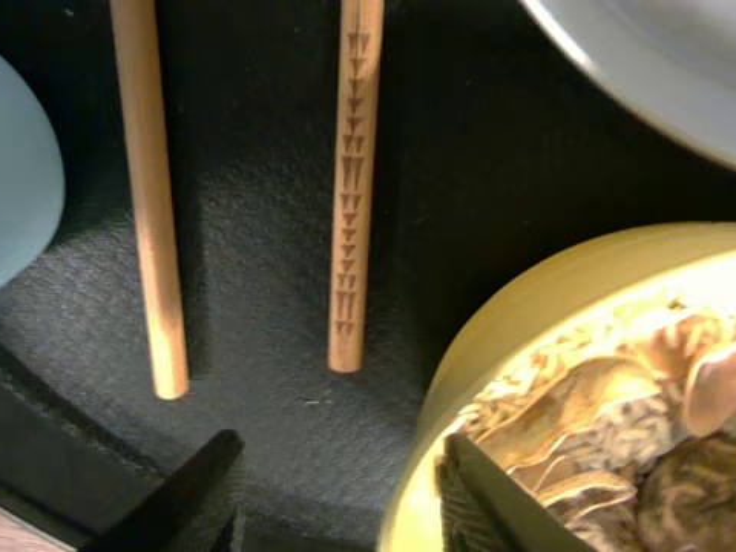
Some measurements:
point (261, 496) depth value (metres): 0.141
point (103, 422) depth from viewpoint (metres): 0.135
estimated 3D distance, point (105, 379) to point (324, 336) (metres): 0.062
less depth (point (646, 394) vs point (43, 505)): point (646, 394)
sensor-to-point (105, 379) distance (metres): 0.130
